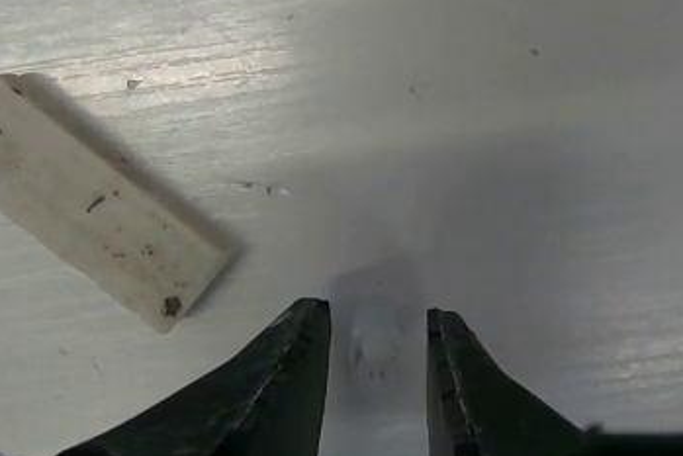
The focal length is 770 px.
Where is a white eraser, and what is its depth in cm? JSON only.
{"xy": [18, 143], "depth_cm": 13.9}
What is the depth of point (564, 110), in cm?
15.3
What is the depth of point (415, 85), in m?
0.151
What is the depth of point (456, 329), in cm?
12.7
